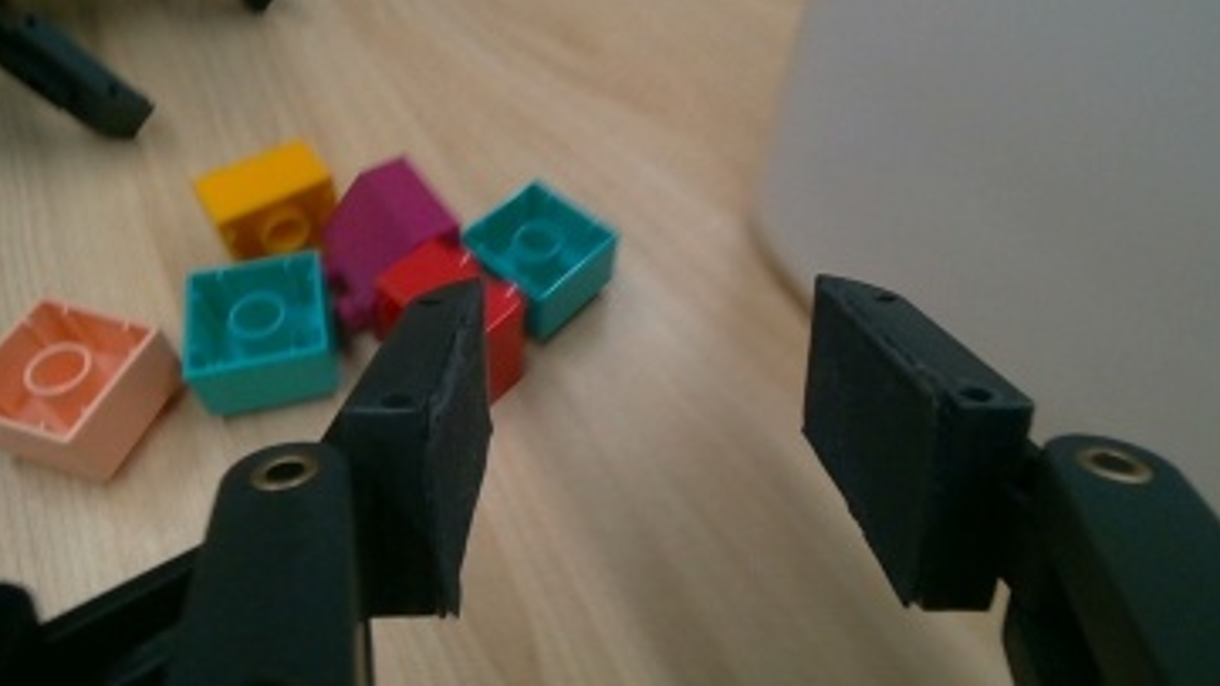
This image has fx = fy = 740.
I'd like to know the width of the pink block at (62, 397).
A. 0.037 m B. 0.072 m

A

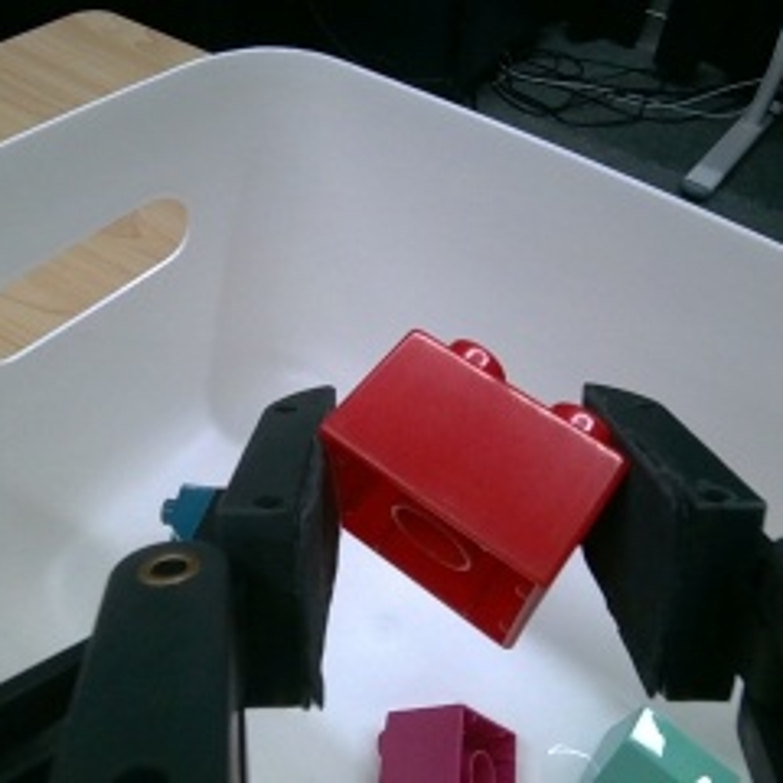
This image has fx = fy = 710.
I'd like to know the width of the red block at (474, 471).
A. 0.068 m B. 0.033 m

B

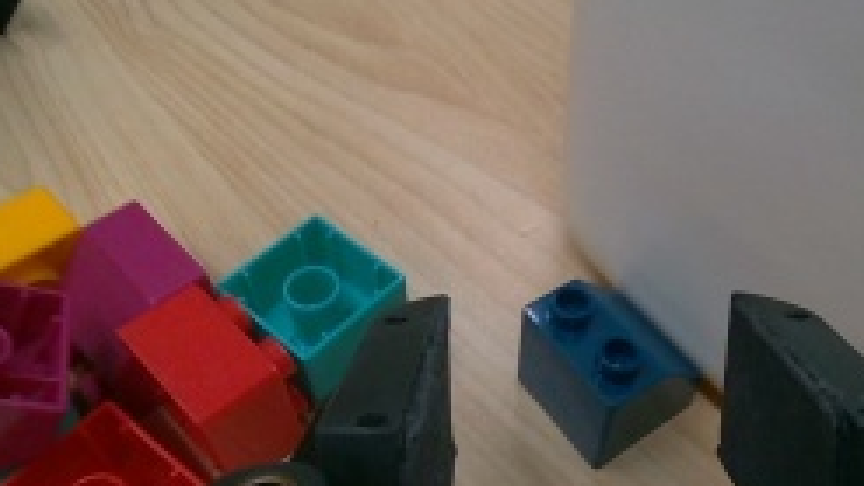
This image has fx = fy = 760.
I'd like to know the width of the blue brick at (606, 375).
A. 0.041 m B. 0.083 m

A

